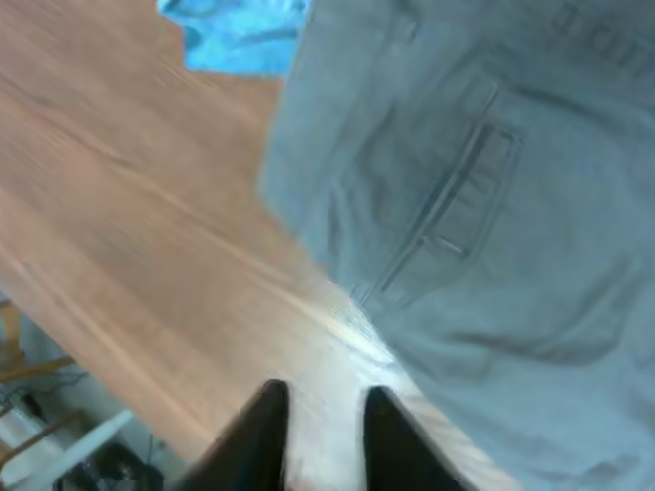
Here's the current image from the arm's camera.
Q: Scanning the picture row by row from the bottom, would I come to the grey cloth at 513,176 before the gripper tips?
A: No.
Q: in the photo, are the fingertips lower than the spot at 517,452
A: No.
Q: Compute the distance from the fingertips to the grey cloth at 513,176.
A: Something like 19.5 cm.
